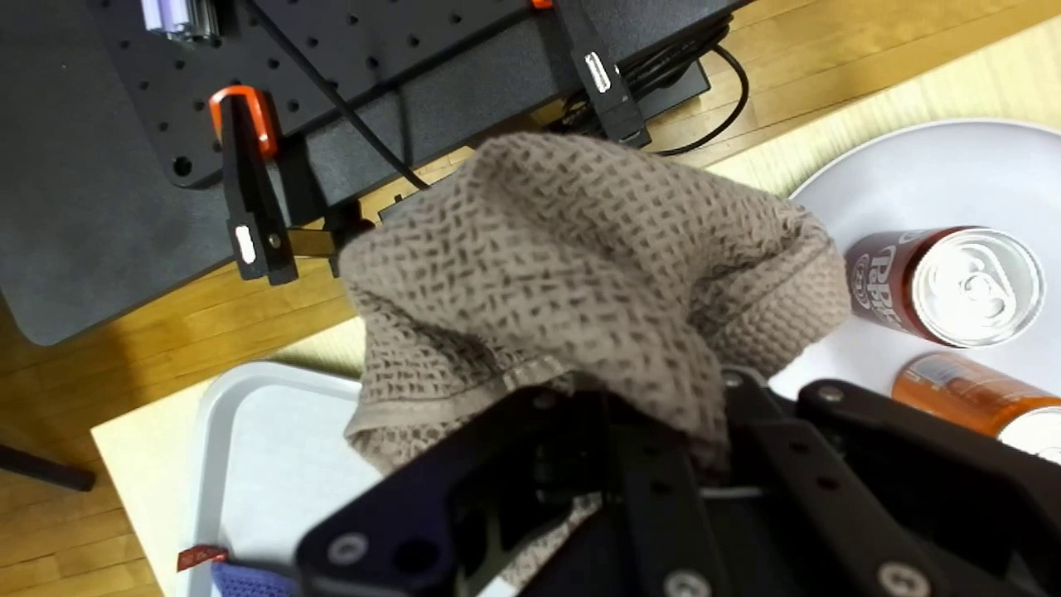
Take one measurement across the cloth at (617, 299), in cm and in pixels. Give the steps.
Actual size ≈ 12.9 cm
Opposite edges: (354, 306), (850, 293)
Apparent size = √((850 − 354)² + (306 − 293)²) = 496 px
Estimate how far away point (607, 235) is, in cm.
13.9
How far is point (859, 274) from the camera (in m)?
0.34
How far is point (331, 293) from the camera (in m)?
1.21
